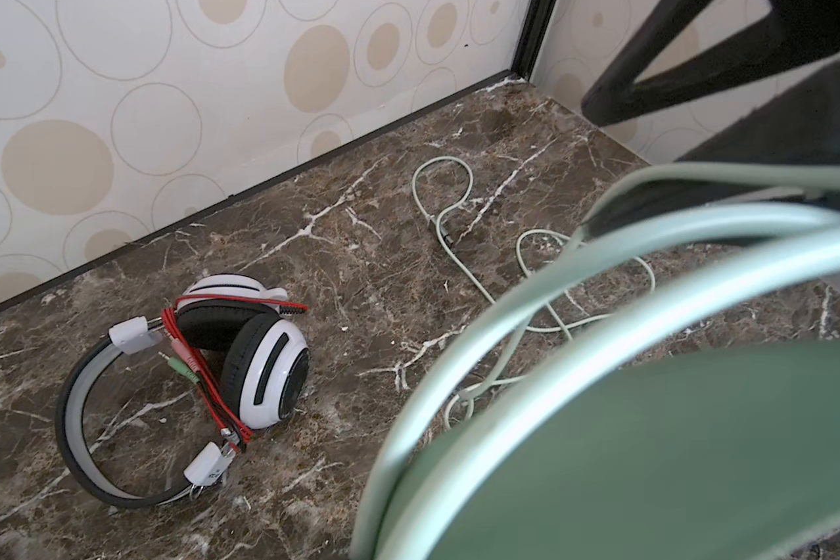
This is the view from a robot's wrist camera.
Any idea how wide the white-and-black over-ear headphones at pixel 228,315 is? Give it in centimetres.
15.8
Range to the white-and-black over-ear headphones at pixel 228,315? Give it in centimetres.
39.7
